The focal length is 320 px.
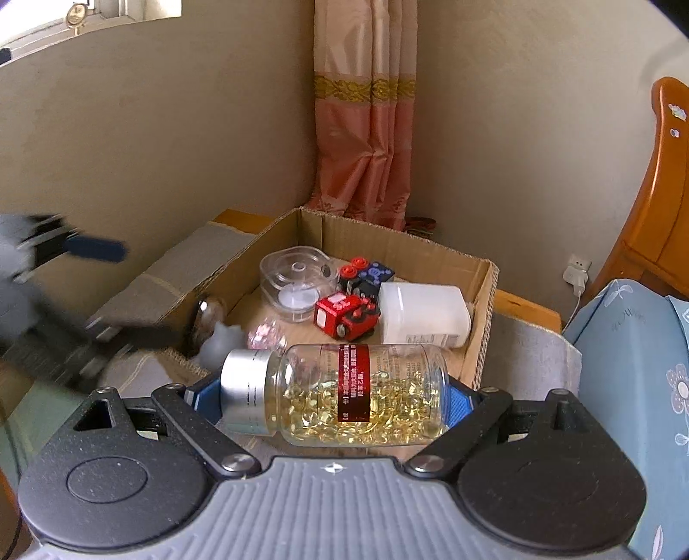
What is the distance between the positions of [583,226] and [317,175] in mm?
861

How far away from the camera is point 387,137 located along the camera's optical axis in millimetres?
671

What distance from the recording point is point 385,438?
105 millimetres

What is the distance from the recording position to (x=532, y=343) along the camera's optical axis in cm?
33.5

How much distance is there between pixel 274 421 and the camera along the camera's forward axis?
0.357 ft

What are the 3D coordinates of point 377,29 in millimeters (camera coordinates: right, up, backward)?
(90, 536, -479)

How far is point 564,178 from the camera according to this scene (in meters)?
0.740

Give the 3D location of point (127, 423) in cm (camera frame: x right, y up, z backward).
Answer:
(-5.2, -3.2, -6.4)

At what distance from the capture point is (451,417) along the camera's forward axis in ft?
0.346

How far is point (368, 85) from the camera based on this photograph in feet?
1.889

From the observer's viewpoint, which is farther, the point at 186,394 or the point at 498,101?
the point at 498,101

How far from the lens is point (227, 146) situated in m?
0.549

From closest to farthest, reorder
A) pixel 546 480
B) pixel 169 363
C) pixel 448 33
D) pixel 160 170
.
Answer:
pixel 546 480
pixel 169 363
pixel 160 170
pixel 448 33

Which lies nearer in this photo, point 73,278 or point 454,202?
point 73,278

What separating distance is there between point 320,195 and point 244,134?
30.5 centimetres

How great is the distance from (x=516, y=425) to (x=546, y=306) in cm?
119.4

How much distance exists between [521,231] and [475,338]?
0.851 metres

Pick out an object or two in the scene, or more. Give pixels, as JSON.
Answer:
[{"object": "box", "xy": [482, 302]}]
